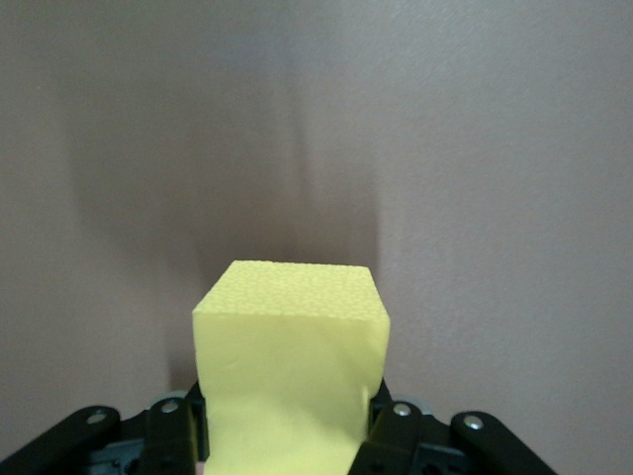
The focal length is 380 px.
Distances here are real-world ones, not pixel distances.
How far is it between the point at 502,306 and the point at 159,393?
0.18 meters

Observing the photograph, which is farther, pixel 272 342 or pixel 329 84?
pixel 329 84

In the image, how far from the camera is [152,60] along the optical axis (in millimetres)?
176

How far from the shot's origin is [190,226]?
0.617 ft

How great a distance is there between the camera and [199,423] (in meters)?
0.12

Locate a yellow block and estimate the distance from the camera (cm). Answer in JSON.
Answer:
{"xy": [292, 366], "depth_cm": 11.4}

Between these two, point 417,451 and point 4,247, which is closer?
point 417,451

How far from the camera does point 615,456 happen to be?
0.20 metres

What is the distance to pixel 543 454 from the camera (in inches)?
7.86

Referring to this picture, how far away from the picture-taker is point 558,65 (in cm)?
16.8

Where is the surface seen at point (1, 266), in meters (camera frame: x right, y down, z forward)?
(-0.165, 0.013, 0.197)

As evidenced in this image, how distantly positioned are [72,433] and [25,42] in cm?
17.8

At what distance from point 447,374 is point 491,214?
0.273 feet

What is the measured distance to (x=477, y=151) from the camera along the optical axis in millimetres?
176

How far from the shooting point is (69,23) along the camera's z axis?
17.5 centimetres

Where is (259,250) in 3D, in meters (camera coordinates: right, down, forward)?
(-0.029, 0.004, 0.189)

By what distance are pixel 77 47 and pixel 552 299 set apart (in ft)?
0.84

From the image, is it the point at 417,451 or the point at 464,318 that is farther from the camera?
the point at 464,318
